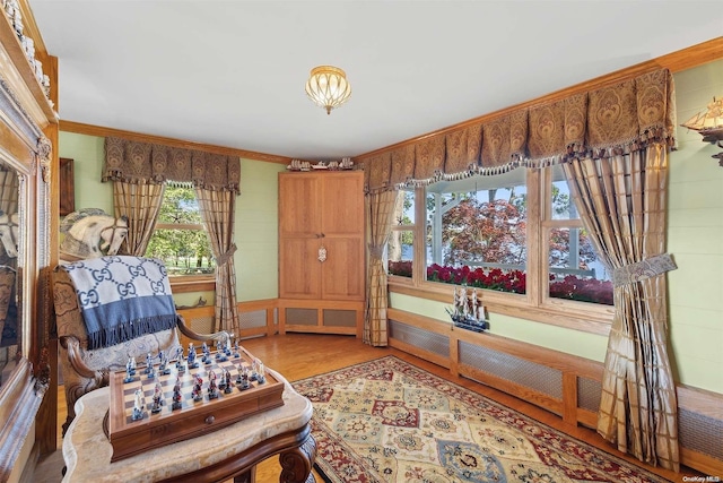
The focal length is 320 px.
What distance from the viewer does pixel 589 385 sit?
2.28 m

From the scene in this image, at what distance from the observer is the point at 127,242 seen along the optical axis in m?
3.35

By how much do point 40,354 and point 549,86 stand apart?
3563 millimetres

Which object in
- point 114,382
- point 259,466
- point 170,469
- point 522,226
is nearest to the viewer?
point 170,469

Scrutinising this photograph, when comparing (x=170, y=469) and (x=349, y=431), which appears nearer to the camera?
(x=170, y=469)

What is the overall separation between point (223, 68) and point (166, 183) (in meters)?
2.08

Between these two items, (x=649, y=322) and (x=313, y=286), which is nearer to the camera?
(x=649, y=322)

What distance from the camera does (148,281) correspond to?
2.22m

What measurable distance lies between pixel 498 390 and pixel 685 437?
1.17 m

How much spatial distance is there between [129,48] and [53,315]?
63.6 inches

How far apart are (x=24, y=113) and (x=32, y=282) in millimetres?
853

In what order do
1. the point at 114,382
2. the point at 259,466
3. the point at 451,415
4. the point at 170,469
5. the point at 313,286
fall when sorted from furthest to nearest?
the point at 313,286, the point at 451,415, the point at 259,466, the point at 114,382, the point at 170,469

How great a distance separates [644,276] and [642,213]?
0.40m

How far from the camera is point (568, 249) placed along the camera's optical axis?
2580 millimetres

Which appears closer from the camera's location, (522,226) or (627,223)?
(627,223)

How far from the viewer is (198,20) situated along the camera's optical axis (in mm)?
1639

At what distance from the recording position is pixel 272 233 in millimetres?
4453

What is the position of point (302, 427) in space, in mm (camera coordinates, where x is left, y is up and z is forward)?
(246, -770, 1344)

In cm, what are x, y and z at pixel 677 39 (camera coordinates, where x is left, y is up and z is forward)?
(-173, 111, 177)

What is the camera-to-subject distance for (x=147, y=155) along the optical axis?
3.50 metres

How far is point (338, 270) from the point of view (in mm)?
4250

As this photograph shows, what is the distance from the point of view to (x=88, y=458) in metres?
1.07

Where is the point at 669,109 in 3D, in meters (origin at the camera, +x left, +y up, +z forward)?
(-1.82, 0.78, 1.91)
